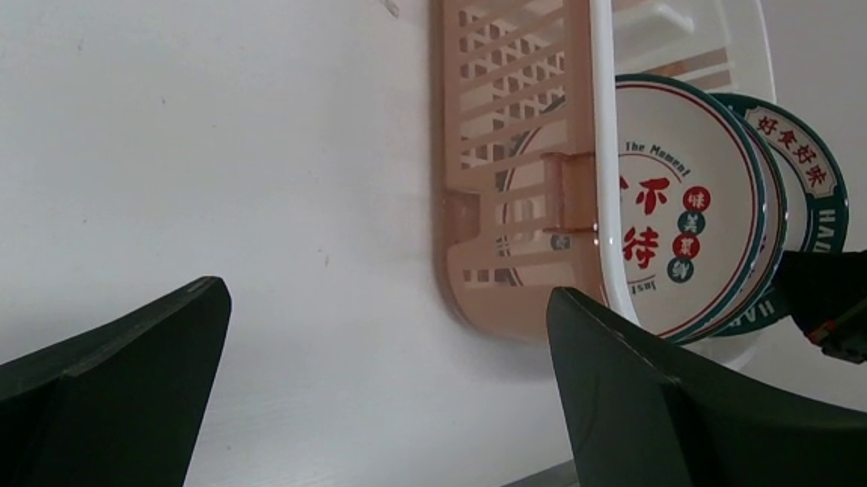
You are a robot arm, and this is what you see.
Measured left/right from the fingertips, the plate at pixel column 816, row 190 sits 30.6cm right.
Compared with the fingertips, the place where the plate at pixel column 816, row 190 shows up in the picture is higher.
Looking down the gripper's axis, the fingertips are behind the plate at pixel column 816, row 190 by 21.7cm.
